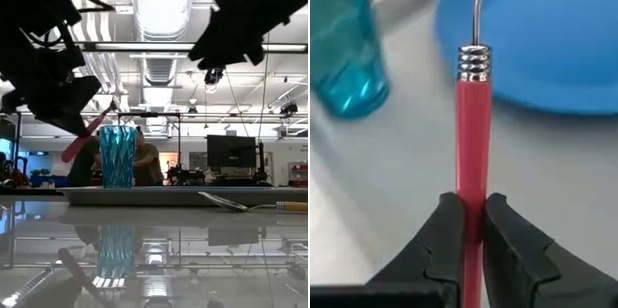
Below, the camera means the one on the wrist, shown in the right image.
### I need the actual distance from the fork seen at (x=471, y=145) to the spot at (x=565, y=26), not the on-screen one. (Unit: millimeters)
~266 millimeters

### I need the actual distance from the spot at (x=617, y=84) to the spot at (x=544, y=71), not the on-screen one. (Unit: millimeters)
~55 millimeters

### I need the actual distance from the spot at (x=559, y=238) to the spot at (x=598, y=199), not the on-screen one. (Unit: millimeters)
~37 millimeters

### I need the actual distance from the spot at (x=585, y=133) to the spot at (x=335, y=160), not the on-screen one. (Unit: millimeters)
~183 millimeters

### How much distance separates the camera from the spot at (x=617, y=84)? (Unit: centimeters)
27.4 centimeters, roughly.

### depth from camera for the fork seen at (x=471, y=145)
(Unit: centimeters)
About 10.0 centimeters.

